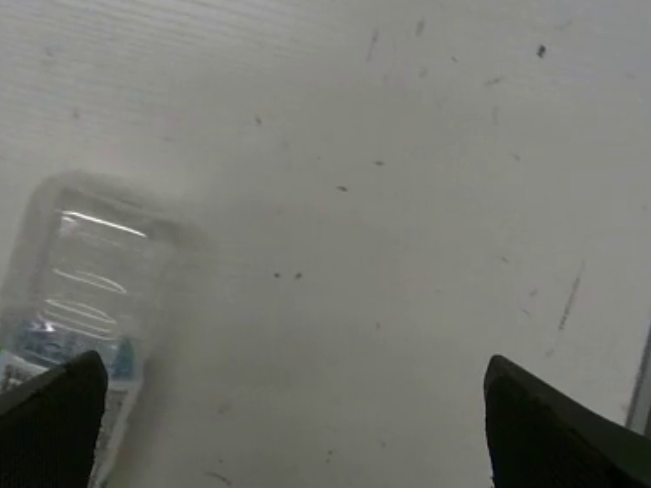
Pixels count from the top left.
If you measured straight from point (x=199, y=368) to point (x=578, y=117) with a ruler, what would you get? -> About 23.4 cm
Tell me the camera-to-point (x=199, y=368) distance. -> About 33.8 cm
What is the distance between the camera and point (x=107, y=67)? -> About 30.8 cm
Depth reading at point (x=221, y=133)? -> About 32.3 cm
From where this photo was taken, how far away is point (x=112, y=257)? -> About 32.1 cm
